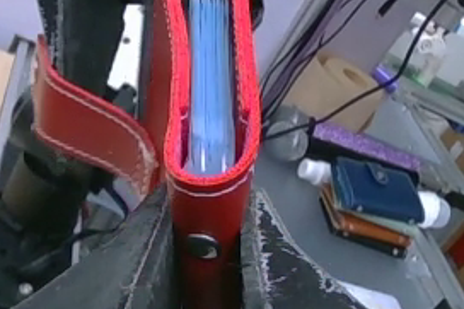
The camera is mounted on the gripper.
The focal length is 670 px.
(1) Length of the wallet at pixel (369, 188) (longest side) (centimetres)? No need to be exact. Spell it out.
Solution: eleven centimetres
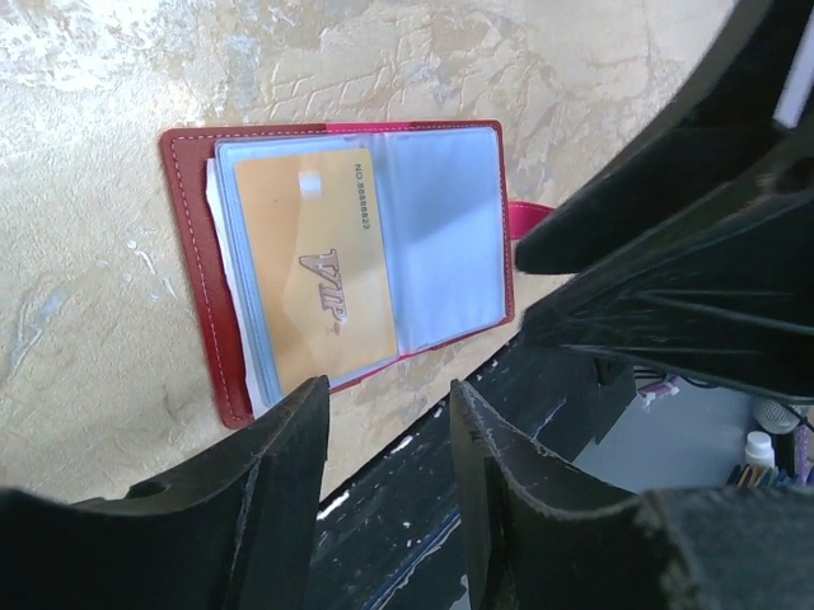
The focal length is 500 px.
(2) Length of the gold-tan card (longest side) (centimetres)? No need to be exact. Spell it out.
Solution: eight centimetres
